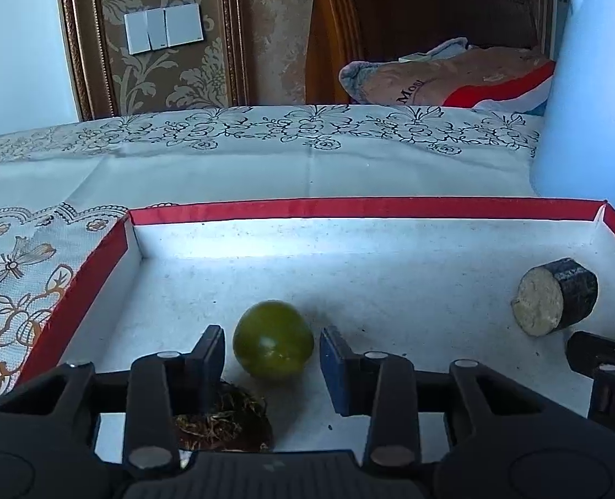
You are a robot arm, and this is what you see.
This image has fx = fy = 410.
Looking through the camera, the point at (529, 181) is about 0.34 meters away.
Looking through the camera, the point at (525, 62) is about 1.36 meters away.
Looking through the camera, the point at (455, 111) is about 0.49 meters away.
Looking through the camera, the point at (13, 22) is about 0.56 meters away.
